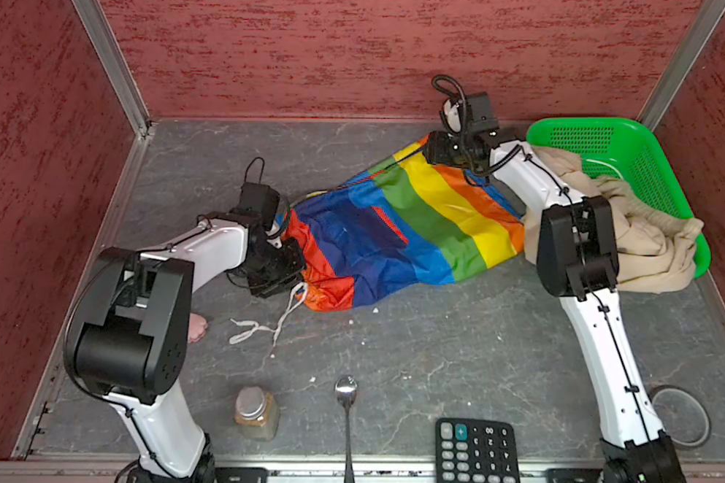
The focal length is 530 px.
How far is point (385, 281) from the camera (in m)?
0.926
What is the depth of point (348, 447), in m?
0.796
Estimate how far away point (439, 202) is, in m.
1.089
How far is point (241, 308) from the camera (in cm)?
94.1
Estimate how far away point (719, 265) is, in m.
1.025
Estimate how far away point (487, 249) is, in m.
0.993
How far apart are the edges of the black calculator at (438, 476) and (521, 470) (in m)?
0.121
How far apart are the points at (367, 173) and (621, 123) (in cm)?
54.6
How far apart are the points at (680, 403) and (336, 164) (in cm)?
76.1
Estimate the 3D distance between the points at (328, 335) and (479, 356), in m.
0.258
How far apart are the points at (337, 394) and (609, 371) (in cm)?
40.6
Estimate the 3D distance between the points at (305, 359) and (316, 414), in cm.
9.1
